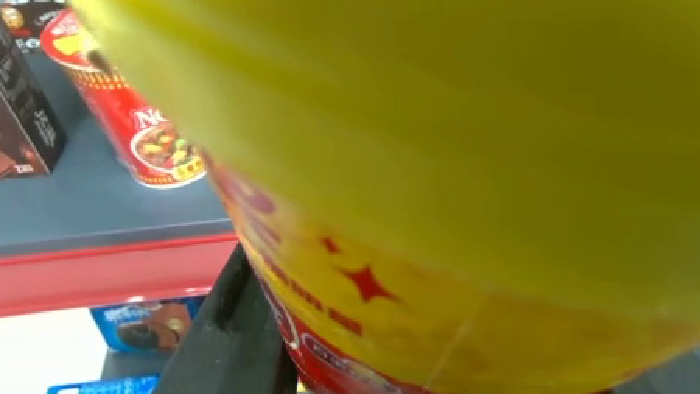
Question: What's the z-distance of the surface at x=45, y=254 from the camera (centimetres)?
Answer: Roughly 33.5 centimetres from the viewpoint.

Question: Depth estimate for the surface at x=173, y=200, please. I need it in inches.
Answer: Looks like 13.6 inches.

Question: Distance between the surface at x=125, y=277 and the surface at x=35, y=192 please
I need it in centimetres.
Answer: Roughly 8.9 centimetres in a straight line.

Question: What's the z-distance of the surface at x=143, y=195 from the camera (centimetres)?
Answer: Depth: 34.9 centimetres.

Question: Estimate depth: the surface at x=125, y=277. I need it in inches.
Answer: Looks like 13.5 inches.

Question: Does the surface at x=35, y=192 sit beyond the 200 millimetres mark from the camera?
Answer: Yes

